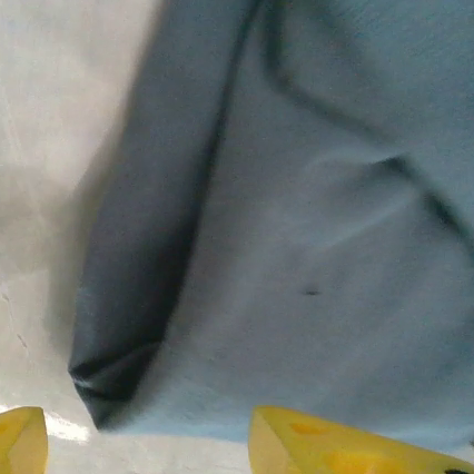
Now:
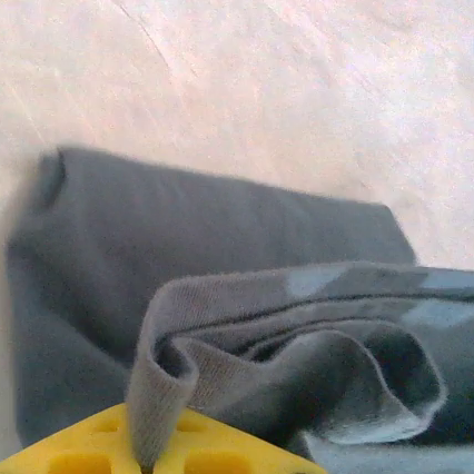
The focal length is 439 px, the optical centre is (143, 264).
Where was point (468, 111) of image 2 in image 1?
out of view
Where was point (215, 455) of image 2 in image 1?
moved
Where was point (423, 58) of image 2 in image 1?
out of view
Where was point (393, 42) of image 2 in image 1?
out of view
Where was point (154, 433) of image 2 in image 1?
on the gripper
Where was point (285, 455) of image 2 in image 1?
on the gripper
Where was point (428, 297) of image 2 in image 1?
out of view
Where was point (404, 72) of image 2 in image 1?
out of view
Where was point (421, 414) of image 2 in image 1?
out of view
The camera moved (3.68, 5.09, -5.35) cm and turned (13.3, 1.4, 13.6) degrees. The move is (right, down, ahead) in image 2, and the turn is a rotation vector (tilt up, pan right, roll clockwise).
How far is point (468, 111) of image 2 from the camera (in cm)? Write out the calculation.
Same point in image 1: out of view, so can't triangulate
Depth ≈ 37.1 cm
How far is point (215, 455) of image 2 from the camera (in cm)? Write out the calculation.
Same point in image 1: it moved, so can't triangulate
Depth ≈ 7.0 cm
